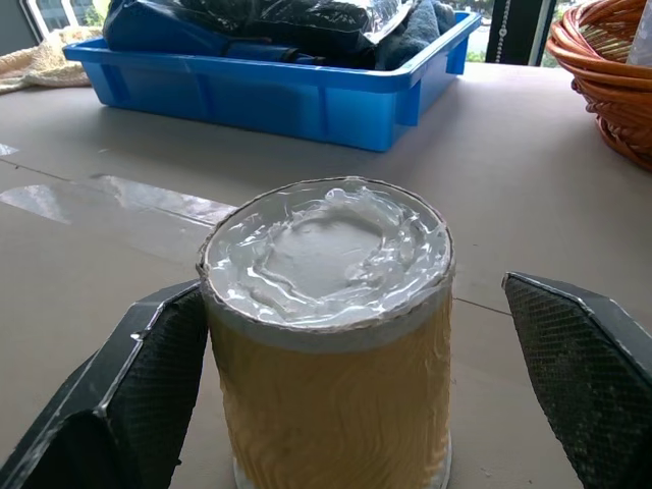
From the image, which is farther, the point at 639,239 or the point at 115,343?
the point at 639,239

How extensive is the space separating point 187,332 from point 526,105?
378mm

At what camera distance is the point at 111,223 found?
9.44 inches

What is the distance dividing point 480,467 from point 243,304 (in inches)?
3.28

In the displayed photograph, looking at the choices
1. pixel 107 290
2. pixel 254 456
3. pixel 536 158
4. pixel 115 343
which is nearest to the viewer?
pixel 115 343

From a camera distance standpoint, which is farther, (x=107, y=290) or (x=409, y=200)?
(x=107, y=290)

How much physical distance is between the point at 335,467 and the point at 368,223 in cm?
5.3

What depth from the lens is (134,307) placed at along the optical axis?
76 mm

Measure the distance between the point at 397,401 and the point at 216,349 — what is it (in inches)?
1.55

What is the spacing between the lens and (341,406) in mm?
78

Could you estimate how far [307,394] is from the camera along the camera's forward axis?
7.8cm

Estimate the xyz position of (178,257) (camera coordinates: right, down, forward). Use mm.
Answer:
(-73, 7, 208)

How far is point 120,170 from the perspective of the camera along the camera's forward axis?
0.983ft

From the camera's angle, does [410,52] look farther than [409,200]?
Yes

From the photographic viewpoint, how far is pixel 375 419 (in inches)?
3.17

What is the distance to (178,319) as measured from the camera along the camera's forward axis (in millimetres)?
79

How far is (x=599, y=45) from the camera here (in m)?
0.342

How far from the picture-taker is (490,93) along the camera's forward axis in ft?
1.291

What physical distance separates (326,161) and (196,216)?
105mm

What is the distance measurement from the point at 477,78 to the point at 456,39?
0.367 ft

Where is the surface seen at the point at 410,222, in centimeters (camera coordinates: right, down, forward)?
(2.0, -0.5, 9.0)

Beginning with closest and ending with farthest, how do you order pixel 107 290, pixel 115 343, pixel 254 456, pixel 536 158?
pixel 115 343, pixel 254 456, pixel 107 290, pixel 536 158

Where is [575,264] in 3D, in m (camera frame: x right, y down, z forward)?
(0.118, 0.009, 0.184)
